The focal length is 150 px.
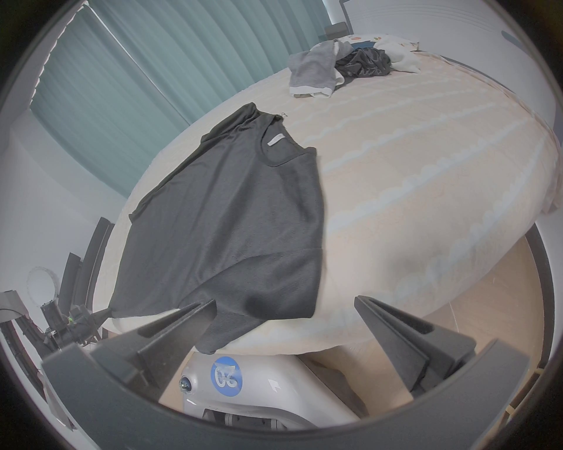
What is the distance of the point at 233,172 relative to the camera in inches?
10.02

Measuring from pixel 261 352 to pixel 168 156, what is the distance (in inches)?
39.77

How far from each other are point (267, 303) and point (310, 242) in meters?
0.065

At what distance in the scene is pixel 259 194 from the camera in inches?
7.75

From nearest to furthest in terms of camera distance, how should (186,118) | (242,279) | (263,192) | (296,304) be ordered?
(296,304) < (242,279) < (263,192) < (186,118)

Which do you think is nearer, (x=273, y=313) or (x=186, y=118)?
(x=273, y=313)

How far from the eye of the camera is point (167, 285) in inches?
7.50

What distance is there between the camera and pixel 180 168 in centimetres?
40.3

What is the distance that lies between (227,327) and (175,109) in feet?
6.034

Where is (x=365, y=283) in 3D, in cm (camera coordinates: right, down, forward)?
(6.4, 4.4, 10.3)

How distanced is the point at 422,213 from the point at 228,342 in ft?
0.707

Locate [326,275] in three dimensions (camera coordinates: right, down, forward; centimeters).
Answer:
(3.6, 4.1, 11.7)

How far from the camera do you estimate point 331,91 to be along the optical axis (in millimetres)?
277

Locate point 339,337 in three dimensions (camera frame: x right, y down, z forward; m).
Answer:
(0.046, 0.090, 0.100)

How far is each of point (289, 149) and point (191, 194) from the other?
22.1 centimetres

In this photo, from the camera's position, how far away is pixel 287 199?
0.171 meters

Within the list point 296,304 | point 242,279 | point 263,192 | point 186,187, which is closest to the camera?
point 296,304

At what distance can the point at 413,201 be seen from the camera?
111 mm

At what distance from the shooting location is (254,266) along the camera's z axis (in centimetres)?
13.8

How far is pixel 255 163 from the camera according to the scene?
0.235 metres

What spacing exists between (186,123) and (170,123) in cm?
17.6

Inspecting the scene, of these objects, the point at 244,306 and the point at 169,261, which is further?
the point at 169,261

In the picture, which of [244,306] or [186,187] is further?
[186,187]
